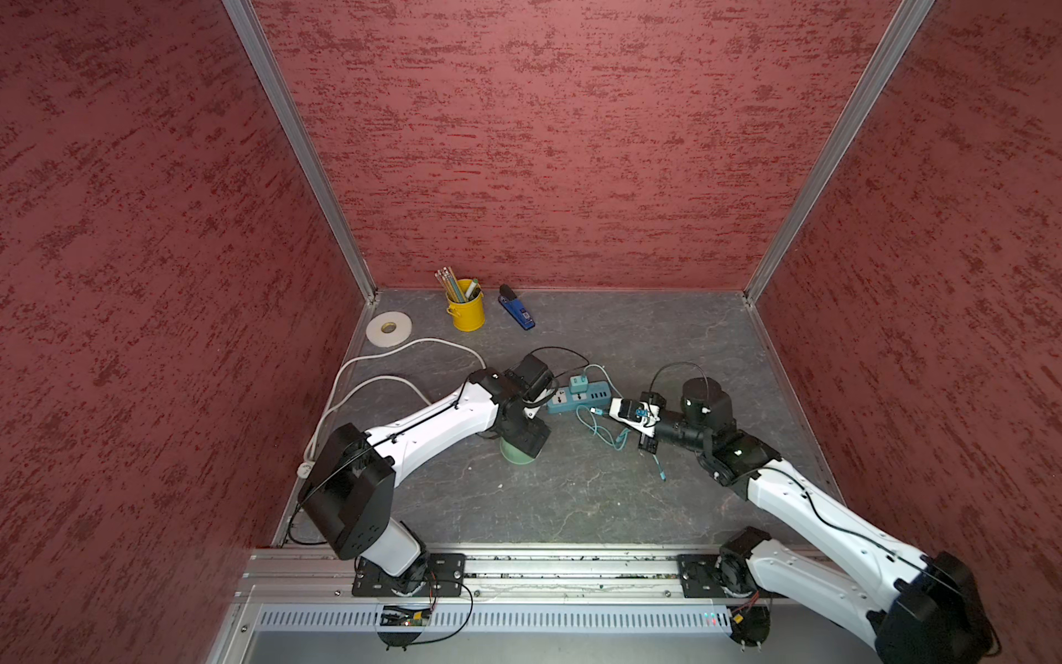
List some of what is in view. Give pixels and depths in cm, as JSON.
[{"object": "aluminium base rail", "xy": [477, 606], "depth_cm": 73.2}, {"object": "yellow pencil cup", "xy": [468, 315], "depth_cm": 107.7}, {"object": "blue black stapler", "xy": [506, 297], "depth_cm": 117.6}, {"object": "colored pencils bundle", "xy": [445, 275], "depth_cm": 102.3}, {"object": "white tape roll", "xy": [385, 328], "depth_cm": 113.1}]
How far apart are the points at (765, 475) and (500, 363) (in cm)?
66.8
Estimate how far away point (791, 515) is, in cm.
51.7
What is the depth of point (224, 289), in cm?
70.1
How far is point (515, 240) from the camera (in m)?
1.11
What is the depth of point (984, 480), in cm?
61.3
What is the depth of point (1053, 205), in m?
0.53
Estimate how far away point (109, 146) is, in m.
0.52
